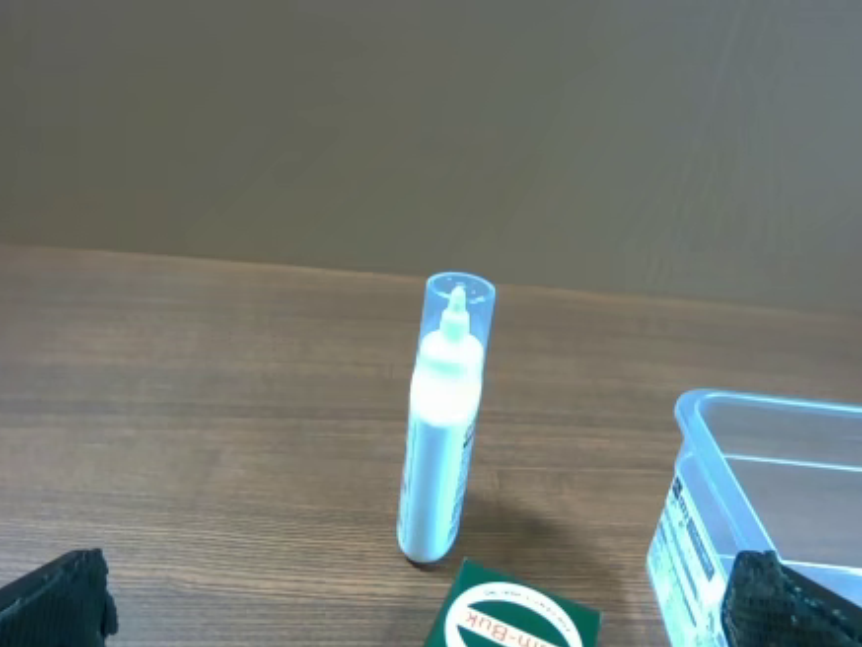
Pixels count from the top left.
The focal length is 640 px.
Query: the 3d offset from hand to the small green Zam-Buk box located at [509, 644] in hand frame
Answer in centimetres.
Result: Right: 4 cm, down: 14 cm, forward: 11 cm.
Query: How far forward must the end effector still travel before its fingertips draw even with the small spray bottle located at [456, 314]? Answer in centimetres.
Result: 18 cm.
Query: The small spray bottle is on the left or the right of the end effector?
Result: Right.
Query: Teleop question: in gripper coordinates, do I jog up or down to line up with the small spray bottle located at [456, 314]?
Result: Down.
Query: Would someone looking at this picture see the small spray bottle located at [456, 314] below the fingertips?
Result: No.
